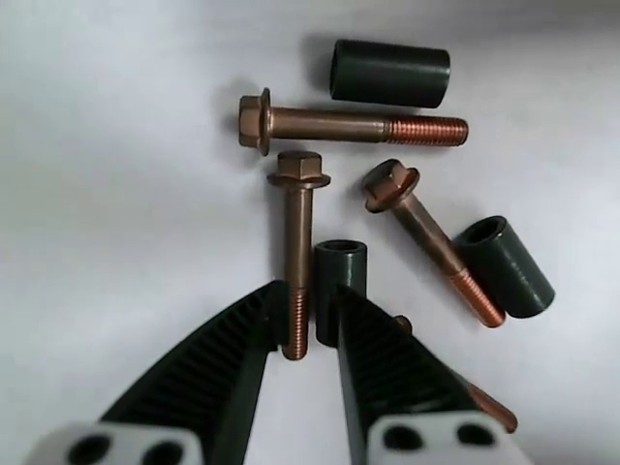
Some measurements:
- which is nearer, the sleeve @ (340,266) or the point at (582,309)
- The sleeve @ (340,266).
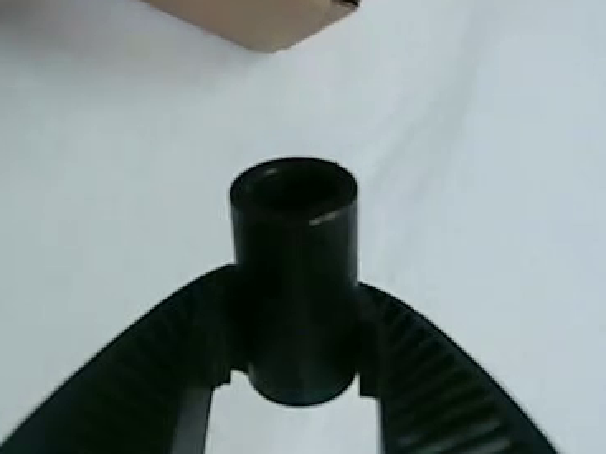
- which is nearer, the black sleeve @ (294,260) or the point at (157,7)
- The black sleeve @ (294,260).
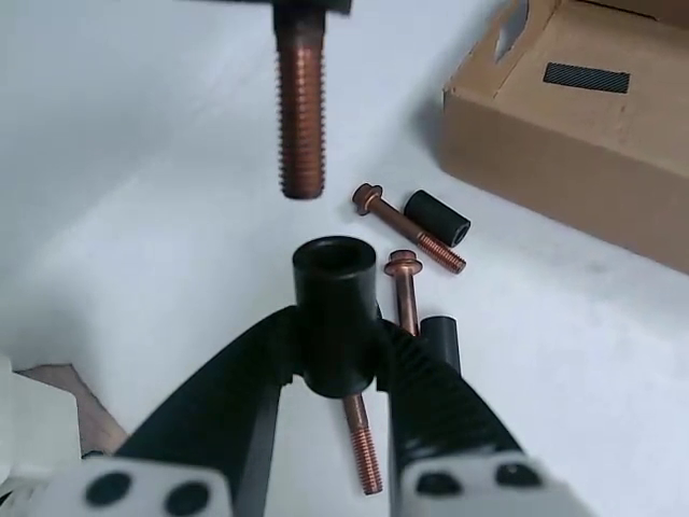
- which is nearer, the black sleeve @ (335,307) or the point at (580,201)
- The black sleeve @ (335,307).
